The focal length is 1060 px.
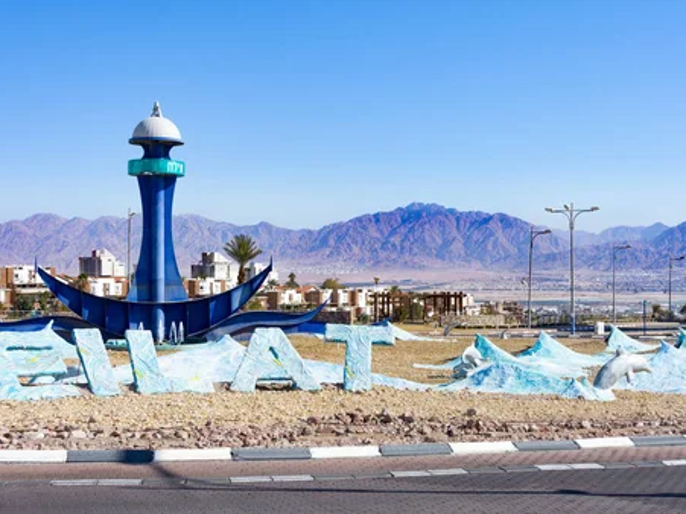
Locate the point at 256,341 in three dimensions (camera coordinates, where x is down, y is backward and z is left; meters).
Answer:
(1.42, -17.74, 1.45)

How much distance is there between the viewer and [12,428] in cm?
1299

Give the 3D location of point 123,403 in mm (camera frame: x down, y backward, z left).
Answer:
(2142, -15469, 3195)

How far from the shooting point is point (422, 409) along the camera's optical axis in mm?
15510

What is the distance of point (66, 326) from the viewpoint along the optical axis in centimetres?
3872

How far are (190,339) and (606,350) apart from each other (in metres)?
14.9

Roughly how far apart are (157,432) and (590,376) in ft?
50.1

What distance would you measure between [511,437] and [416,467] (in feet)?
7.53

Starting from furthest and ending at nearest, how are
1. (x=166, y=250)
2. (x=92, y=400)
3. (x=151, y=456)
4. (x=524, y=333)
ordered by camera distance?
(x=524, y=333) > (x=166, y=250) > (x=92, y=400) > (x=151, y=456)

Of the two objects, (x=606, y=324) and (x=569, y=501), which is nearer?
(x=569, y=501)

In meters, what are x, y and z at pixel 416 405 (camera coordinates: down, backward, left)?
(2.28, -16.20, -1.12)

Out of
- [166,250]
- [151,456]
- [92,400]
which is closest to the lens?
[151,456]

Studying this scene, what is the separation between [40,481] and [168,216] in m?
28.3

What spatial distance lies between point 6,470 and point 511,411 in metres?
7.74

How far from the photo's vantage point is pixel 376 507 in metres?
9.32

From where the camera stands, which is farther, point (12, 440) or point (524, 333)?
point (524, 333)

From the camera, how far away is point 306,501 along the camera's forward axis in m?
9.56

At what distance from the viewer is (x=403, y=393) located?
17857mm

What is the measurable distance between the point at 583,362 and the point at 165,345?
1441 centimetres

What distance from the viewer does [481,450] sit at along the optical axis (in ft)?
40.2

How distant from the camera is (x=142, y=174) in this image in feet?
123

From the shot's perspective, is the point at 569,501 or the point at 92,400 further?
the point at 92,400

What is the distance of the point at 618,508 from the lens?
9.32 meters
